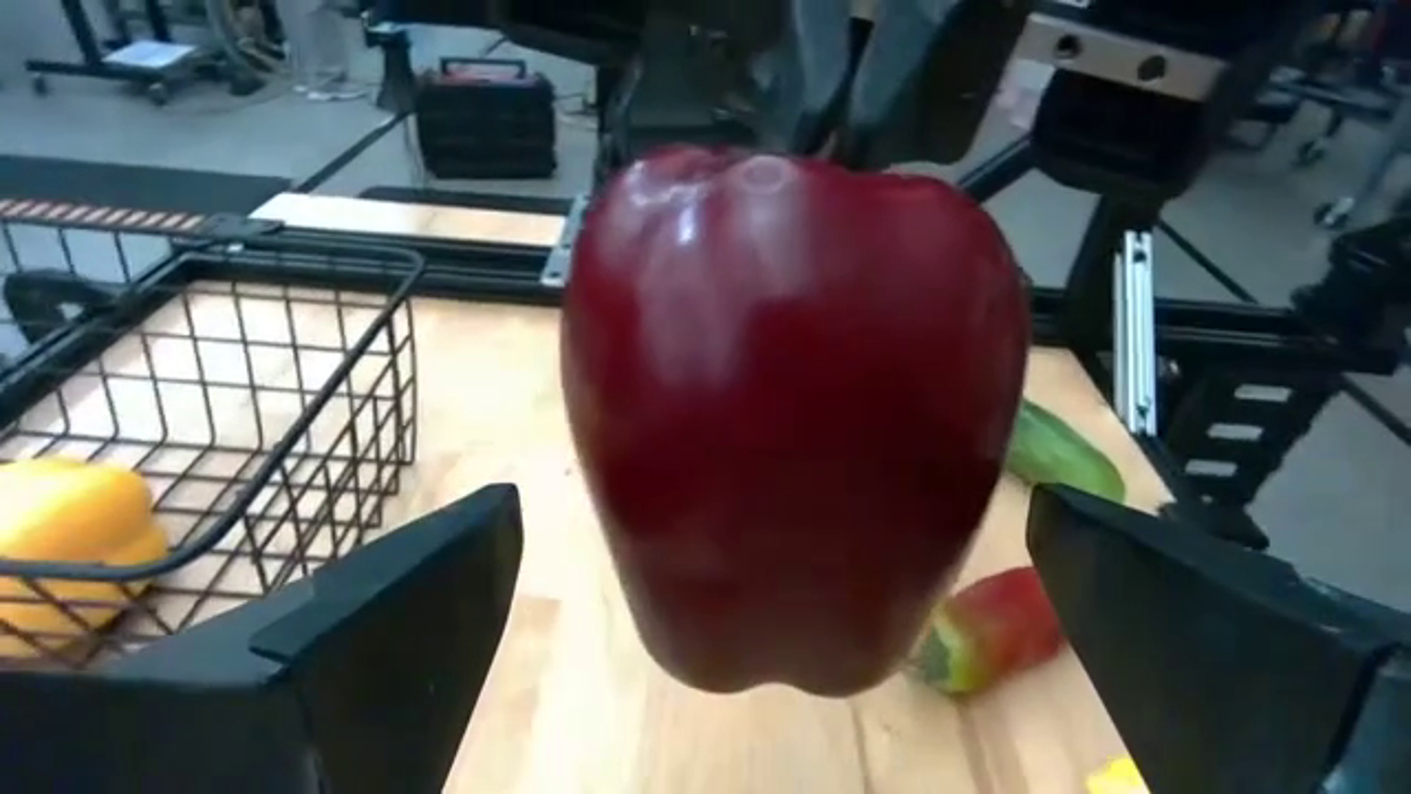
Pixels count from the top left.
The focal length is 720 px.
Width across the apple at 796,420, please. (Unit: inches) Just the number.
2.3
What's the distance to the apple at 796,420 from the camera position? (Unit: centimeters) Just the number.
8.5
